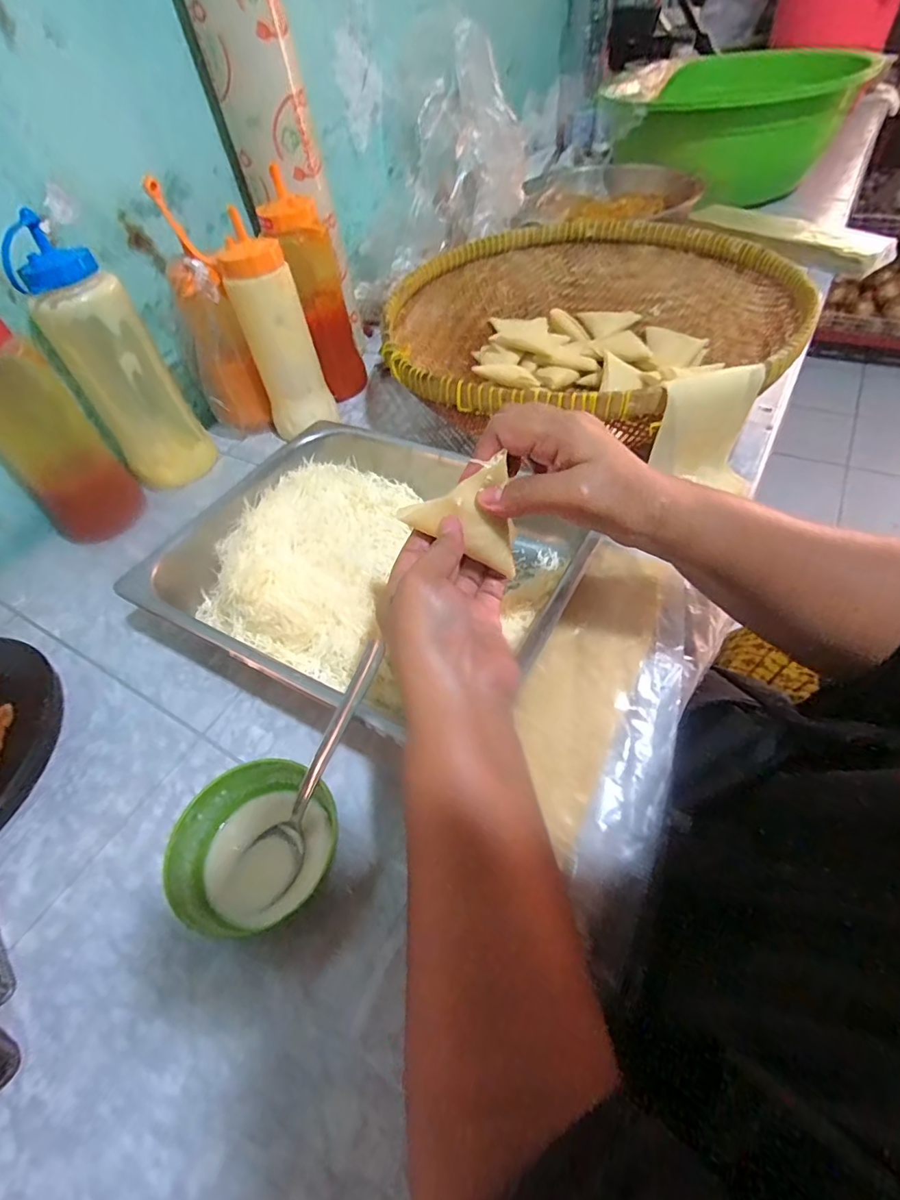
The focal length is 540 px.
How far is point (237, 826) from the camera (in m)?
0.30
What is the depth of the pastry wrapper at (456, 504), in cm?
31.1
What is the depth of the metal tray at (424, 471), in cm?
44.4
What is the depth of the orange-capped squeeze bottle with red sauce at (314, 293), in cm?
63.1
